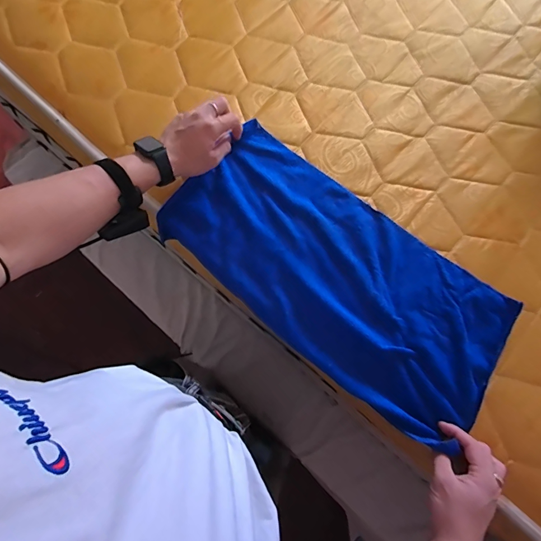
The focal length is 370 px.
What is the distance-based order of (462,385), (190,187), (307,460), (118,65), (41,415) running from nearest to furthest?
1. (41,415)
2. (462,385)
3. (190,187)
4. (118,65)
5. (307,460)

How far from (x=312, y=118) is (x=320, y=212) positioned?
18.5 centimetres

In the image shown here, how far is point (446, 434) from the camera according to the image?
0.493 metres

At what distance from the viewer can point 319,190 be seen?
1.964ft

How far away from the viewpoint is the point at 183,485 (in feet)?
1.000

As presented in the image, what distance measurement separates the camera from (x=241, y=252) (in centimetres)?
57.5

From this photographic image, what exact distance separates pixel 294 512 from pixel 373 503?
23.0cm

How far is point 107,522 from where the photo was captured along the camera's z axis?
0.219 metres

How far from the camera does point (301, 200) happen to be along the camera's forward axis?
1.950ft

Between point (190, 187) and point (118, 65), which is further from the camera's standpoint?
point (118, 65)

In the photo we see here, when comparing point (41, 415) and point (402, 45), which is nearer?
point (41, 415)

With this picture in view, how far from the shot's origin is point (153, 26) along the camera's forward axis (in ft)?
2.234

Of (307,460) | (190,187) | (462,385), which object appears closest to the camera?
(462,385)

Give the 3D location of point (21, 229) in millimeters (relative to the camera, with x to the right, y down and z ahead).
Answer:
(-269, -44, 395)

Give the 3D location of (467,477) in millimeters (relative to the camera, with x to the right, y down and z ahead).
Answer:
(244, 256, 453)

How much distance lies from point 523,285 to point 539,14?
1.885 ft

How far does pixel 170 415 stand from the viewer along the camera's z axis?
1.237 feet

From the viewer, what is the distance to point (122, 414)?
309 millimetres

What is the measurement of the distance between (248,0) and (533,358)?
31.33 inches

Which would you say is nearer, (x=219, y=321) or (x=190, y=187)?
(x=190, y=187)

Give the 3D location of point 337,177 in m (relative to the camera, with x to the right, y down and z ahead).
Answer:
(0.112, -0.155, 0.614)

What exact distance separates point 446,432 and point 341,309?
0.212 meters

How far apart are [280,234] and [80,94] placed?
0.444 metres
